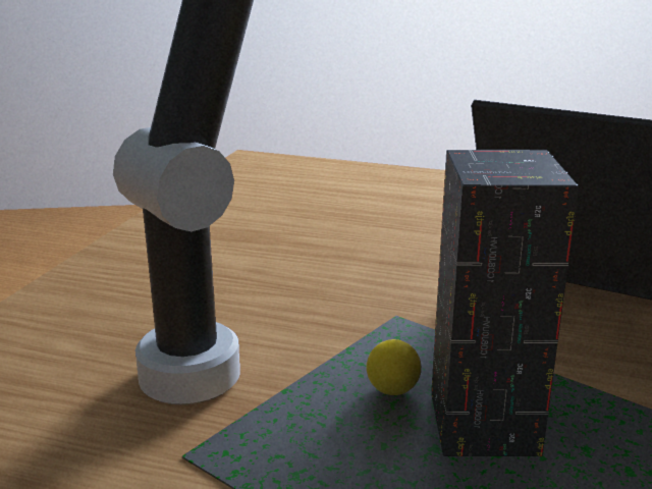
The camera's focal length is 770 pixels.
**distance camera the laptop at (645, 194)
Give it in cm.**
65.1

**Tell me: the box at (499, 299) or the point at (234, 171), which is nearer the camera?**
box at (499, 299)

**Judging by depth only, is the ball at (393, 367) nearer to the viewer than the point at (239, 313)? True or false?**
True.

